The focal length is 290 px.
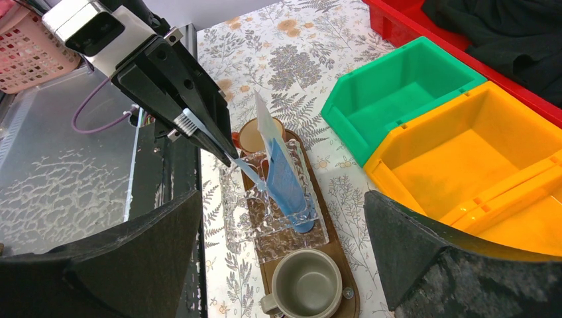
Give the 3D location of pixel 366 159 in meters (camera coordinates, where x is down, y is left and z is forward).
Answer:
(-0.003, -0.108, 0.375)

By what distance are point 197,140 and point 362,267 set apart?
0.239 metres

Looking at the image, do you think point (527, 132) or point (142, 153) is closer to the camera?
point (527, 132)

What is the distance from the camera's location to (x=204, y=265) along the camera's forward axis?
1.282ft

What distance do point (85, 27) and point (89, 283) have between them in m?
0.220

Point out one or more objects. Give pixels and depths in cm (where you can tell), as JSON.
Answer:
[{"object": "tray", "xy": [350, 306]}, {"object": "cup", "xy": [307, 286], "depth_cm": 30.9}, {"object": "clear box", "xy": [278, 232]}]

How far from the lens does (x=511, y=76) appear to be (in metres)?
0.336

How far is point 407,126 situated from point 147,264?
0.322 m

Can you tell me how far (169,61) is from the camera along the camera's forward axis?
0.827ft

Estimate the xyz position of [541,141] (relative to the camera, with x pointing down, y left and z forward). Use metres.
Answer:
(-0.023, -0.280, 0.307)

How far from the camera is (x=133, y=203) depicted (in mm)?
475

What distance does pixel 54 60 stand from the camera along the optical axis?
29.83 inches

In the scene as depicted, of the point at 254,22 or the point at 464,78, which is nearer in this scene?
the point at 464,78

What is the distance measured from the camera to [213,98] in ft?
0.973

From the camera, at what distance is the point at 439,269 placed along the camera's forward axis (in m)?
0.078

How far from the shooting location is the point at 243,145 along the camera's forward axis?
38.2 cm

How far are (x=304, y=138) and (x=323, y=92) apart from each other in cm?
10.5

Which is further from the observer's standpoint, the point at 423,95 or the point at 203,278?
the point at 423,95
